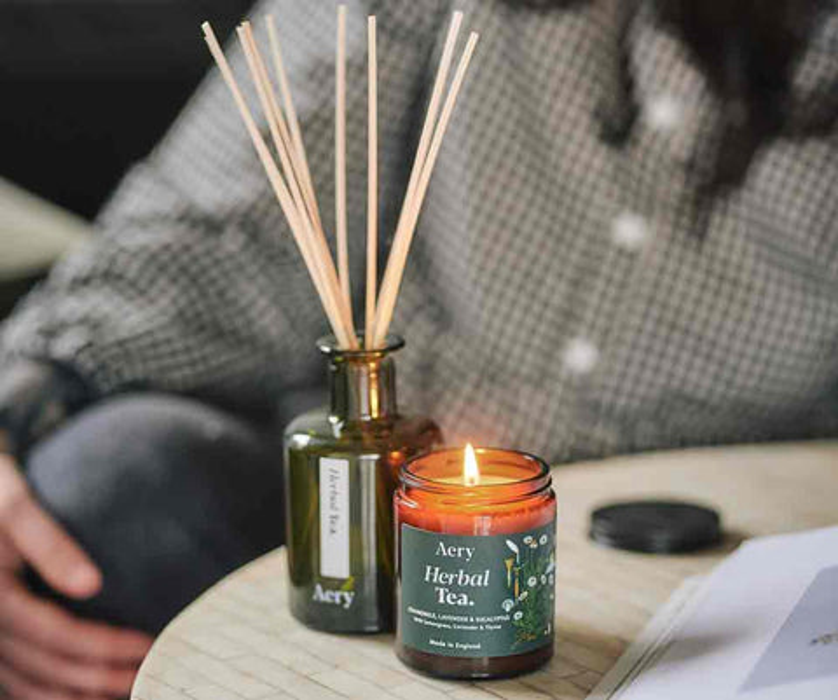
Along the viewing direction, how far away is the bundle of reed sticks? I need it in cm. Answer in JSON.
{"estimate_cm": 88.4}
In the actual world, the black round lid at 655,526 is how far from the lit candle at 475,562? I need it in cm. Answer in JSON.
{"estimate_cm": 20.5}
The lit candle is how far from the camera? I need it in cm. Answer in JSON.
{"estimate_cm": 83.9}
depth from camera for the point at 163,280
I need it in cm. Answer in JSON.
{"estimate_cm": 137.8}
